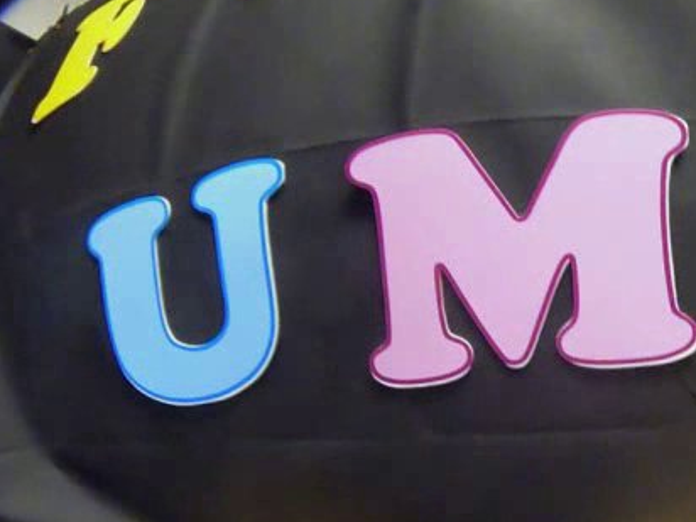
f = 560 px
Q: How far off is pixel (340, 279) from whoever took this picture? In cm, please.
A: 61.8
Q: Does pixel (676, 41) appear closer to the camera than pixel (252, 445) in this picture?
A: Yes
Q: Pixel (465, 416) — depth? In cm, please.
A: 56.2
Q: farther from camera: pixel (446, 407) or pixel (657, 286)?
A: pixel (446, 407)
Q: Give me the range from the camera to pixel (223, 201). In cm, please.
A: 67.6
